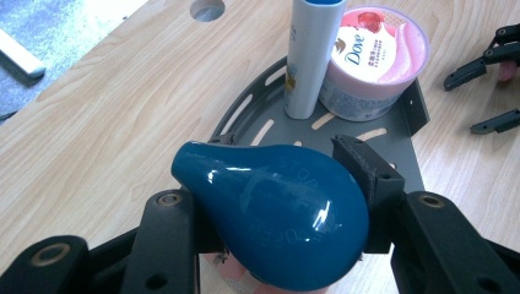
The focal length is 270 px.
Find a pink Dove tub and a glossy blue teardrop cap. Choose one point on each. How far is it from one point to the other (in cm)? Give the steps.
Pink Dove tub: at (382, 47), depth ≈ 24.4 cm
Glossy blue teardrop cap: at (279, 195), depth ≈ 7.2 cm
Gap in the image plane ≈ 15.0 cm
Depth gap = 24.4 - 7.2 = 17.2 cm
Straight-line distance = sqrt(gap in the image plane^2 + depth gap^2) = sqrt(15.0^2 + 17.2^2) = 22.8 cm
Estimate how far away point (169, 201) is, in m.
0.074
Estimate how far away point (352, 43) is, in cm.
24.7
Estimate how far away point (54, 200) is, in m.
0.274
